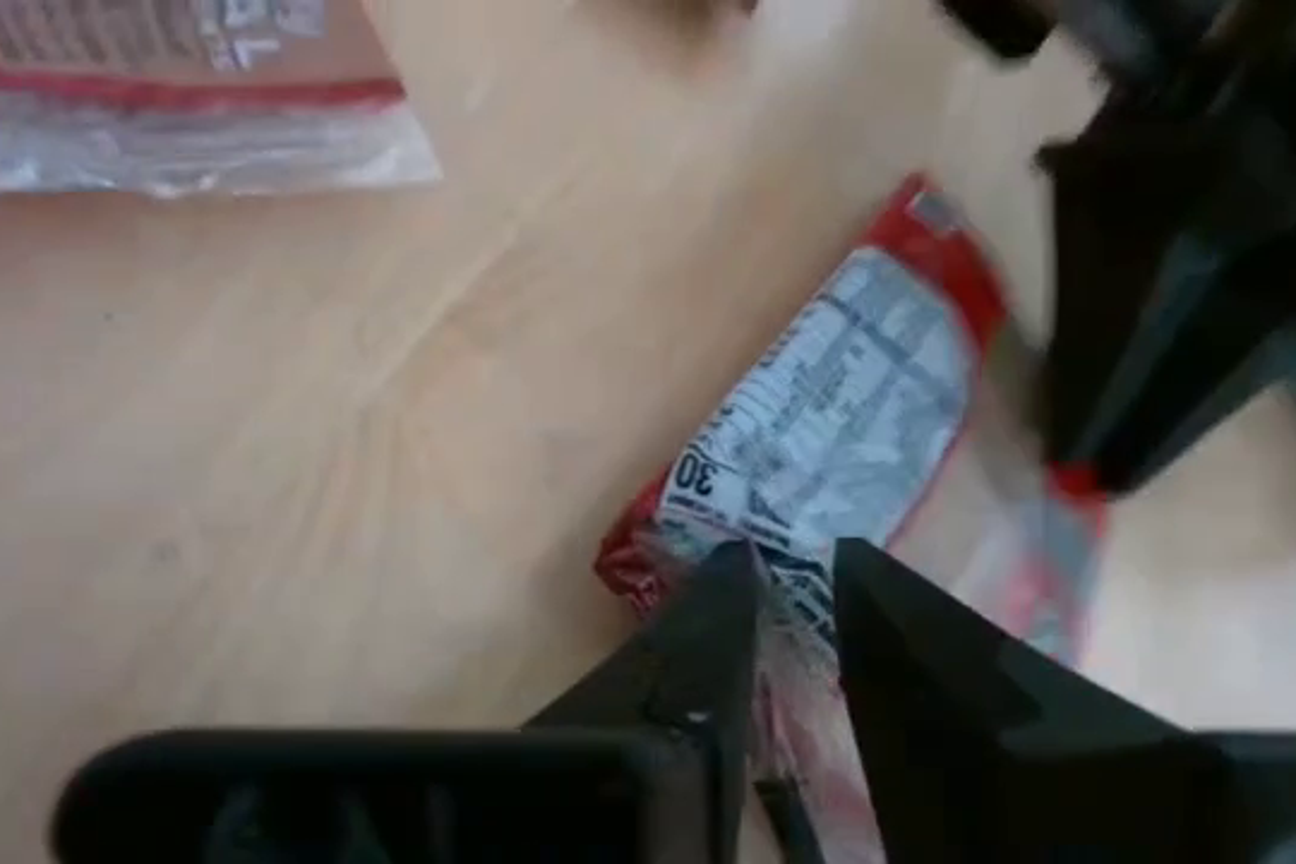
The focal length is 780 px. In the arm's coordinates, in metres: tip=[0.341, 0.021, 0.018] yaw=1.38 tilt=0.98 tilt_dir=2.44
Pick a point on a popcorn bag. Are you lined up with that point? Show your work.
Popcorn bag: at (162, 97)
Spot straight below the gripper: (680, 606)
Offset right in the picture ≈ -0.087 m
Offset up in the picture ≈ 0.048 m
Picture right, in the arm's axes = (cos(yaw), sin(yaw)) = (cos(1.38), sin(1.38)) = (0.190, 0.982)
Picture up, in the arm's axes = (-sin(yaw), cos(yaw)) = (-0.982, 0.190)
Move = offset right × picture right + offset up × picture up = -0.087 × (0.190, 0.982) + 0.048 × (-0.982, 0.190) = (-0.064, -0.076) m
Target = tip + move = (0.341, 0.021) + (-0.064, -0.076) = (0.277, -0.055) m
Distance to move = √((-0.064)² + (-0.076)²) = 0.099 m
Lined up (within 0.02 m)? 0.099 ≥ 0.02, so no
